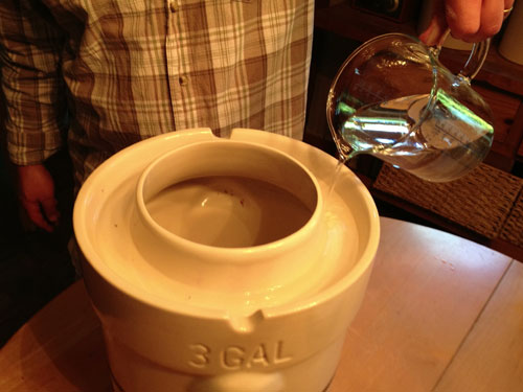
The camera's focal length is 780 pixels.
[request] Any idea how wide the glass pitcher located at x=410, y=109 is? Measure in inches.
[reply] I'd estimate 5.5 in.
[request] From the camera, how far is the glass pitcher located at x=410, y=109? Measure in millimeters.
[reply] Estimated at 671 mm.
